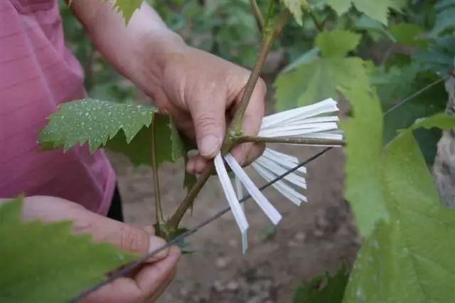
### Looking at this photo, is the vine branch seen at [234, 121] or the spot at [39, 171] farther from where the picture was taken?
spot at [39, 171]

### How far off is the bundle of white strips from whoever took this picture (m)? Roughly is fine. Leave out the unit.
1.2

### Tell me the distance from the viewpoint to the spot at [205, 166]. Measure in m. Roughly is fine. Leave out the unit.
1.2

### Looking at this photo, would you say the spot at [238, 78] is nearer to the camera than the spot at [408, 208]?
No

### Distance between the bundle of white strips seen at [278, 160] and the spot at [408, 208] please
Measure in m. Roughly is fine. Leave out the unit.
0.3

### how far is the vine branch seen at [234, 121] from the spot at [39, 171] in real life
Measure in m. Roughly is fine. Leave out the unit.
0.3

